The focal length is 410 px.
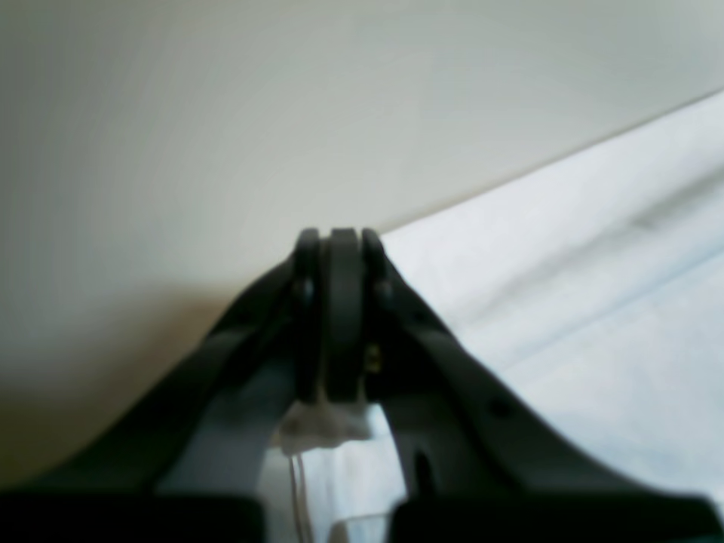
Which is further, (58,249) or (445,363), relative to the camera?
(58,249)

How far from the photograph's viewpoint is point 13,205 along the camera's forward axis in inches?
8.19

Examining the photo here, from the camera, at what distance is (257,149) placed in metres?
0.205

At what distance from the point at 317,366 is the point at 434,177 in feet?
0.419

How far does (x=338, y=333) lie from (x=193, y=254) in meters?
0.130

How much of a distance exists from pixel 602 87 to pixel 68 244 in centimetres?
27.8

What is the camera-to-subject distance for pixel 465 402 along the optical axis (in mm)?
65

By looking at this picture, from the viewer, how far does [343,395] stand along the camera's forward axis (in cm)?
10.2

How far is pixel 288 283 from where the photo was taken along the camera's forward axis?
0.322 ft

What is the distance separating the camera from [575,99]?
204 millimetres

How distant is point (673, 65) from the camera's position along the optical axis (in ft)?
0.670

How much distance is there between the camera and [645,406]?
0.188 meters

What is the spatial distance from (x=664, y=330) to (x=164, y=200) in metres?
0.246

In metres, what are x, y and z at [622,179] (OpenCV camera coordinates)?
(0.122, -0.043, 0.201)

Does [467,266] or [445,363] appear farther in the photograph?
[467,266]

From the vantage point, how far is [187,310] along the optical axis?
0.196m

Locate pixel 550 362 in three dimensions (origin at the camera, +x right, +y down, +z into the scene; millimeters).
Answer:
(86, 42, 193)

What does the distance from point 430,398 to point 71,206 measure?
0.219m

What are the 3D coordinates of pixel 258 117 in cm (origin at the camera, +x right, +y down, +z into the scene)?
(-5.4, -7.9, 20.8)

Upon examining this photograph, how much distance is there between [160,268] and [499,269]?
0.165 m
